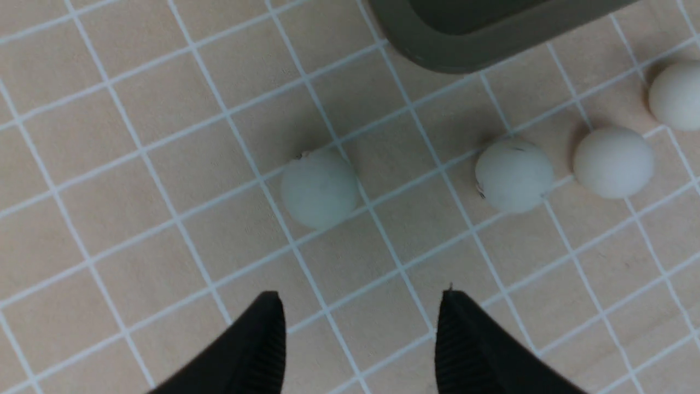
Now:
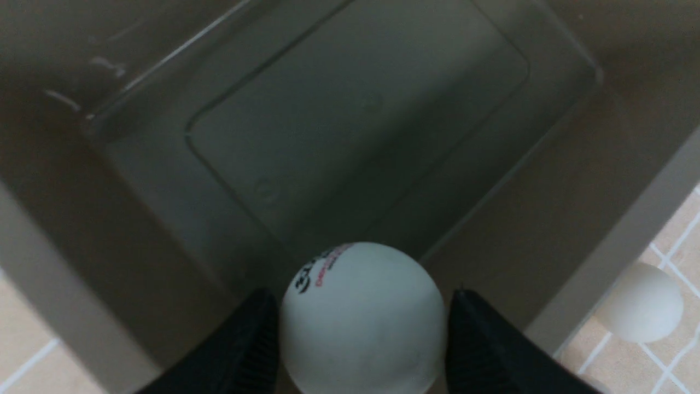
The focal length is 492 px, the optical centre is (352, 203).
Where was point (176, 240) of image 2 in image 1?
out of view
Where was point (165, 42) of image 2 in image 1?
out of view
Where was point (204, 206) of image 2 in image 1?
out of view
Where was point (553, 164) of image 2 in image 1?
out of view
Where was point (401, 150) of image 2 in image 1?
out of view
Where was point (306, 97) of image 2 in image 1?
out of view
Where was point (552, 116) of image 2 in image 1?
out of view
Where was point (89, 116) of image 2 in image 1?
out of view
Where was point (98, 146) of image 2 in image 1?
out of view
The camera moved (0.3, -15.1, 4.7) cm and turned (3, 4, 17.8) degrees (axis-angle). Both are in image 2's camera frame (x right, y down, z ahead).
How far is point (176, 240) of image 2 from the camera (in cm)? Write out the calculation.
In image 1: out of view, so can't triangulate
Estimated depth ≈ 23.3 cm
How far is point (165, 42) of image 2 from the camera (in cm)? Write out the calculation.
In image 1: out of view, so can't triangulate
Estimated depth ≈ 24.7 cm
